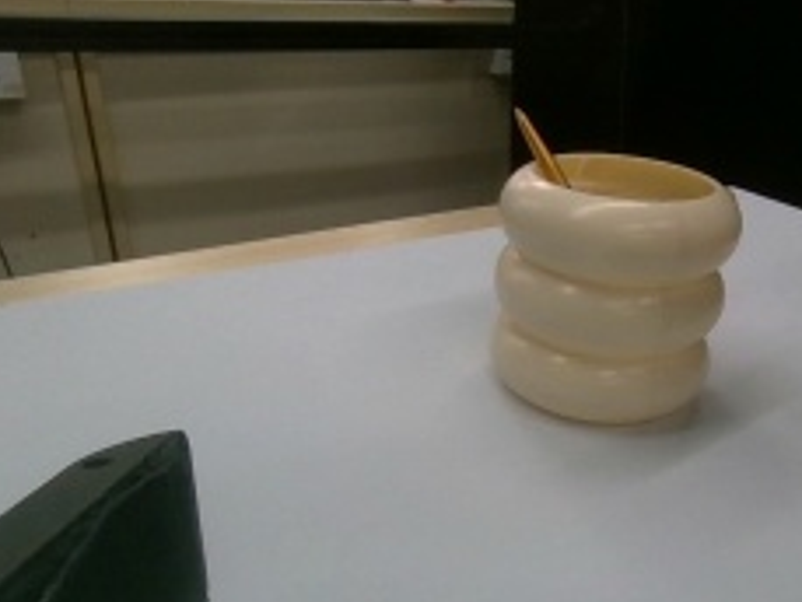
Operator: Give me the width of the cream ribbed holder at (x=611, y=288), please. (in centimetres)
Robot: about 9.7 centimetres
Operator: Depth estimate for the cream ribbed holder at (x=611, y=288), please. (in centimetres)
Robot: about 30.5 centimetres
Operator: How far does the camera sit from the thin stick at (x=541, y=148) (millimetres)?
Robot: about 331 millimetres
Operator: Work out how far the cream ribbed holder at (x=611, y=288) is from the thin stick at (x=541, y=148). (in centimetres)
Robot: about 7.5 centimetres
